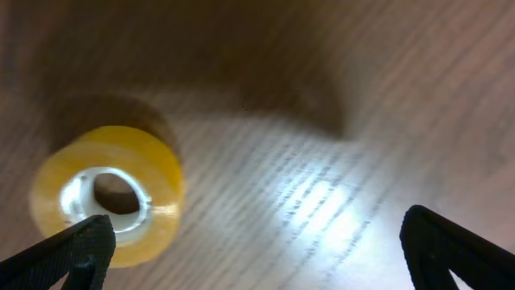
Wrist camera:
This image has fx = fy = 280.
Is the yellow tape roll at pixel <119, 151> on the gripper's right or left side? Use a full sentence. To bring the tool in line with the yellow tape roll at pixel <119, 151>, nudge it left.
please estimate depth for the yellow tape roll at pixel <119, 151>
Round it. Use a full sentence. The estimated depth of the yellow tape roll at pixel <119, 151> from the camera is 0.10 meters.
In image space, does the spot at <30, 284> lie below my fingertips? Yes.
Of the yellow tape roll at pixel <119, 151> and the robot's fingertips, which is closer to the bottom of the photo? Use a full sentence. The robot's fingertips are closer to the bottom edge than the yellow tape roll at pixel <119, 151>.
